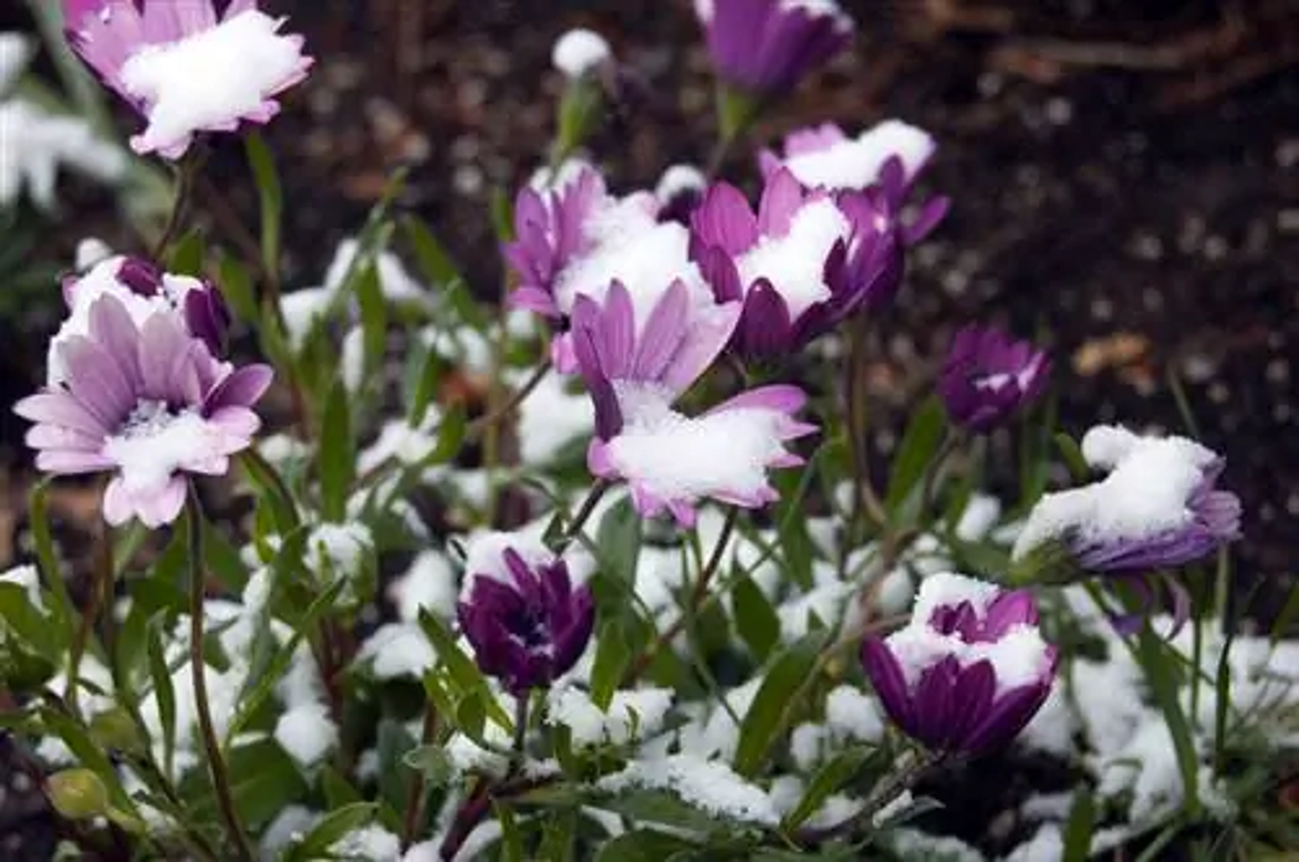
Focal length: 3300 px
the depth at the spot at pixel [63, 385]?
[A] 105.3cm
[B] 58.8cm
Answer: B
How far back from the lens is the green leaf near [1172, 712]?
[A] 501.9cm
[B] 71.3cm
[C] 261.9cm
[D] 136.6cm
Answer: B
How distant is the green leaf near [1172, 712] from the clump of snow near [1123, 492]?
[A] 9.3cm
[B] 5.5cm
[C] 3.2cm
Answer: A
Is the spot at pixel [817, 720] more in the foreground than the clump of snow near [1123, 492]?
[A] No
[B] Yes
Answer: A
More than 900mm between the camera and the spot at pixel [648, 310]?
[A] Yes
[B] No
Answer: B
